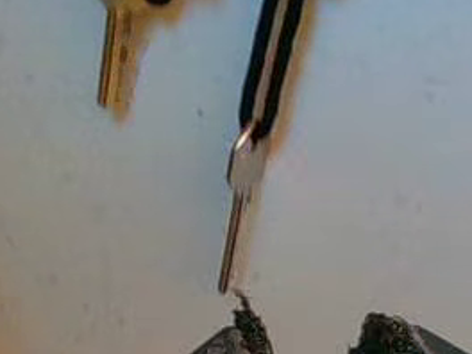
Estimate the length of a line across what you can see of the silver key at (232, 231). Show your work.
Real size ~ 4.4 cm
Edge pixels: (221, 292), (251, 139)
Size in pixels = sqrt((251 - 221)**2 + (292 - 139)**2) = 156 px
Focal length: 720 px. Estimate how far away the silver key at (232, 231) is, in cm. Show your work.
Depth = focal length * real size / size in pixels = 720 * 4.4 / 156 = 20.3 cm
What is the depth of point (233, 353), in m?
0.094
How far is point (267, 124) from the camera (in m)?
0.186
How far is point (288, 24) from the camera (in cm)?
17.9
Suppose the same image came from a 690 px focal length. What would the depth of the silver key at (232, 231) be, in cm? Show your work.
Depth = focal length * real size / size in pixels = 690 * 4.4 / 156 = 19.5 cm
